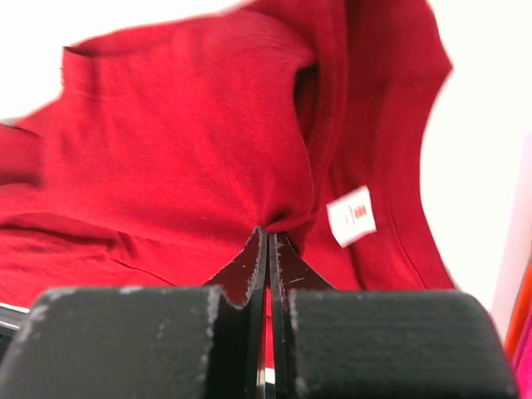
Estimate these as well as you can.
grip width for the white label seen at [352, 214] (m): 0.026
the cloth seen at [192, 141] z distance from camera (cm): 19.0
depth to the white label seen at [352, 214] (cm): 19.3
